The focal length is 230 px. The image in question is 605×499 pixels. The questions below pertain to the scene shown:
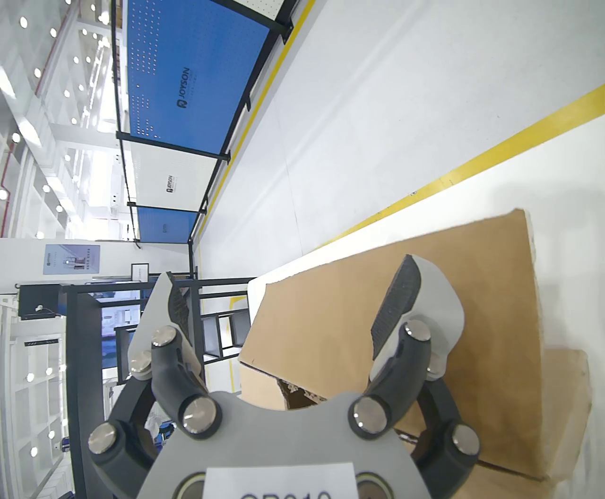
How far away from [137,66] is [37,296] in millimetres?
3462

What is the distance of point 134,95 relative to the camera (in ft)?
6.015

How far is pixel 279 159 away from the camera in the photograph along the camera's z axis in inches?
71.24

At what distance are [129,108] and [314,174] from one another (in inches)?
72.04

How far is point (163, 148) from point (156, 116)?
15.05 inches

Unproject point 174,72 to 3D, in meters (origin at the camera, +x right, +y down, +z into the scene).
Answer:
(-0.945, -1.441, 1.731)

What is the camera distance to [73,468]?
20.22 inches

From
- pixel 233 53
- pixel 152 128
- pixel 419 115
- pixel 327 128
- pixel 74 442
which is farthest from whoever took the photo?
pixel 152 128

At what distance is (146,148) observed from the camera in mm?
2335

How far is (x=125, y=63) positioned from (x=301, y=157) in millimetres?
1519

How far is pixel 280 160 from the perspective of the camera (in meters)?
1.785

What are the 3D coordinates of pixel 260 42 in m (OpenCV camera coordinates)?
(-0.249, -1.604, 1.643)

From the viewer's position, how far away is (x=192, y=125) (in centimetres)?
222.9

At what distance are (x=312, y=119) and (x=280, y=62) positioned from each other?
2.633 ft

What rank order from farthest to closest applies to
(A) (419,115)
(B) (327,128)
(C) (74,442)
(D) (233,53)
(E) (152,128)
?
(E) (152,128)
(D) (233,53)
(B) (327,128)
(A) (419,115)
(C) (74,442)

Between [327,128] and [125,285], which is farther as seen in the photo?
[327,128]

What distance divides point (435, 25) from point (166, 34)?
5.672 feet

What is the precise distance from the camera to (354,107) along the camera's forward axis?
1.144 m

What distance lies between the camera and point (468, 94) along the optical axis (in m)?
0.696

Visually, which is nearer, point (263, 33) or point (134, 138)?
point (263, 33)

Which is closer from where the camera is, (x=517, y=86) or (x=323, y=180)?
(x=517, y=86)

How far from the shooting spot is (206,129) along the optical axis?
2.310 metres

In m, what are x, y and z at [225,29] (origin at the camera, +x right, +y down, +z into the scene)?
(-0.479, -1.600, 1.524)
